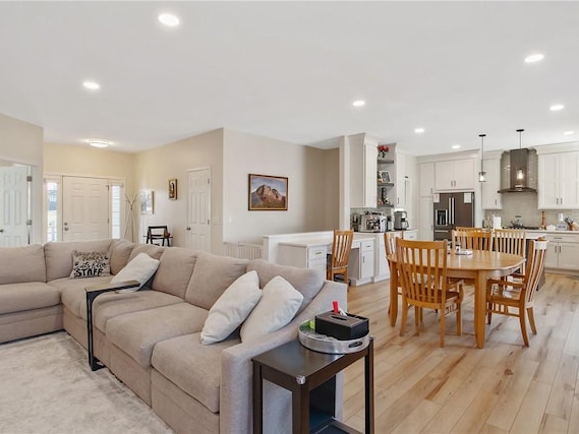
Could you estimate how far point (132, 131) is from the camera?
6.17 metres

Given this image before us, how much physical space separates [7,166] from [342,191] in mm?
5464

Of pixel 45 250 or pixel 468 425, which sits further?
pixel 45 250

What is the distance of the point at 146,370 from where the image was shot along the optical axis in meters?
2.15

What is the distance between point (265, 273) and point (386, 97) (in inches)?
114

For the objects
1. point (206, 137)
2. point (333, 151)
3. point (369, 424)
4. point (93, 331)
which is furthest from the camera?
point (333, 151)

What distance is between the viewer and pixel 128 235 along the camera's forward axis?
8517mm

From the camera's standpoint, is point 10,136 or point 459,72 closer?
point 459,72

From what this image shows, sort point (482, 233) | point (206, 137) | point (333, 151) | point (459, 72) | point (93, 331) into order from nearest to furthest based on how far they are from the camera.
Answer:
point (93, 331)
point (459, 72)
point (482, 233)
point (206, 137)
point (333, 151)

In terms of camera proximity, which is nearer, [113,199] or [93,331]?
[93,331]

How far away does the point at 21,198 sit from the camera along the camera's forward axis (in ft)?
18.7

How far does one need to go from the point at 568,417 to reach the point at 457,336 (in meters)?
1.34

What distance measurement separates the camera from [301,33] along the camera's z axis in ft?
8.80

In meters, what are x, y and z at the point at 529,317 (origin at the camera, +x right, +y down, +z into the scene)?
(2.41, 1.01, 3.29)

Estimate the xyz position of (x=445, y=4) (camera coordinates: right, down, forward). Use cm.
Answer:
(106, -145, 226)

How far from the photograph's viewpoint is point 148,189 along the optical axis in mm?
7980

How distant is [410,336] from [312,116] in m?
3.26

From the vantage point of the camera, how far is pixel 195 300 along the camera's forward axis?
2804mm

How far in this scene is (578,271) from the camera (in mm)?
6461

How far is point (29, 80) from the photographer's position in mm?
3834

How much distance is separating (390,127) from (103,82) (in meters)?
4.11

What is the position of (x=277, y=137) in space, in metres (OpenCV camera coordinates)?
(-0.22, -1.50, 6.41)

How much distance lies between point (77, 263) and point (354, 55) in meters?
3.72
